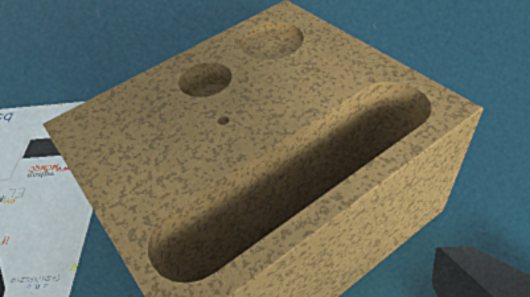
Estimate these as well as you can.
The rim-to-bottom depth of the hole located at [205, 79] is 1.4 cm.
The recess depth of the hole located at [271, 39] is 0.4 cm.
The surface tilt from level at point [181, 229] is 90°.
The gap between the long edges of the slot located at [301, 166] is 3.0 cm.
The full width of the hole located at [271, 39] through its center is 3.2 cm.
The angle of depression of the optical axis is 48°.
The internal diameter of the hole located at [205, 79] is 2.5 cm.
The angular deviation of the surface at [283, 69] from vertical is 90°.
